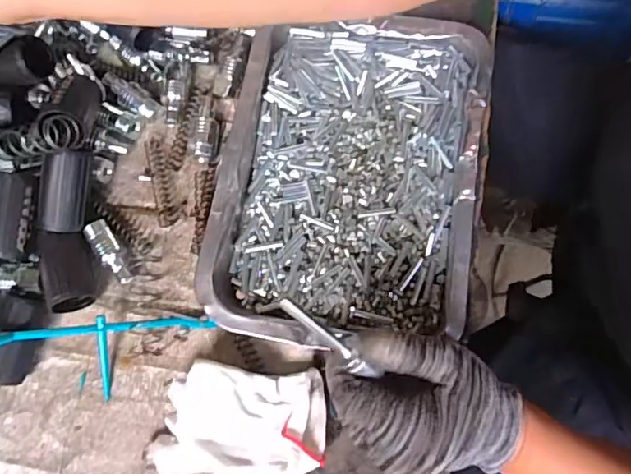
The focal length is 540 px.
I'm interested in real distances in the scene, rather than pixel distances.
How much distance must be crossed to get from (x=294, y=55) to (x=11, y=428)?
35.3cm

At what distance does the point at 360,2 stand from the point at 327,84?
94 millimetres

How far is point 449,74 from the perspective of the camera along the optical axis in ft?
1.34

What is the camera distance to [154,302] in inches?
16.40

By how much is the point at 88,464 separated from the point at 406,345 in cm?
25.3

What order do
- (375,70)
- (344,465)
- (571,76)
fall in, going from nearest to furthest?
(344,465) < (375,70) < (571,76)

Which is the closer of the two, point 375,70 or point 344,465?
point 344,465

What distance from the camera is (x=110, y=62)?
0.47 m

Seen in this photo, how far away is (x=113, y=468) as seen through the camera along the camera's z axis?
396mm

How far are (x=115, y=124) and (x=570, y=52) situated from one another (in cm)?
48.6

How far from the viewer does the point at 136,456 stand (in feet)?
1.29

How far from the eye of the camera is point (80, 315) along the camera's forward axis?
0.42 meters

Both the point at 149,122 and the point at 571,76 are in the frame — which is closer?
the point at 149,122

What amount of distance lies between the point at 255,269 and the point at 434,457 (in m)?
0.17

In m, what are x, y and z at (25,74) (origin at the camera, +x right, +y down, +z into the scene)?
(-0.220, -0.124, 0.404)

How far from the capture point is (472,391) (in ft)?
1.04

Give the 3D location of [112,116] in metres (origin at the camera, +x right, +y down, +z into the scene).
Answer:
(-0.166, -0.099, 0.436)

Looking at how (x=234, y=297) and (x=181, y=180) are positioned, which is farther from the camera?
(x=181, y=180)

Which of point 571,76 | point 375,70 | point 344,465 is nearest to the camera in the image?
point 344,465

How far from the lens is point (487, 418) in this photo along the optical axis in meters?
0.33

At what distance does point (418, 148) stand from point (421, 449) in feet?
0.69

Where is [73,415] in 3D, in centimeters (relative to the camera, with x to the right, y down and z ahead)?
(-17.8, 13.0, 40.8)

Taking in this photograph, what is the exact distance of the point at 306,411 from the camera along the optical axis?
0.37 m
